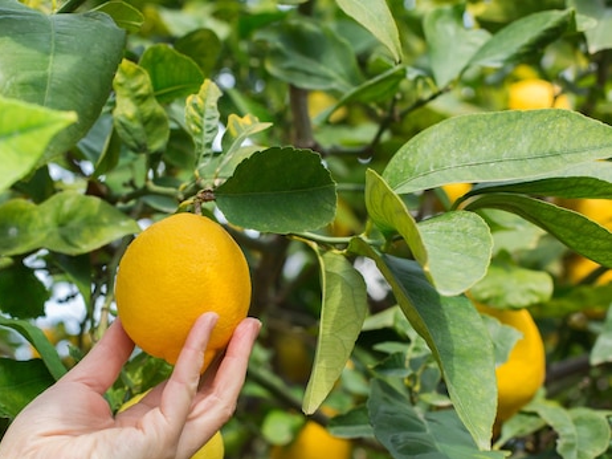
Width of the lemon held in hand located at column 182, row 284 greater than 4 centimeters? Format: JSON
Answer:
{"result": true}
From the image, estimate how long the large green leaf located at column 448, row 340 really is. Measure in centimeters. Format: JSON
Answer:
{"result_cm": 13.2}
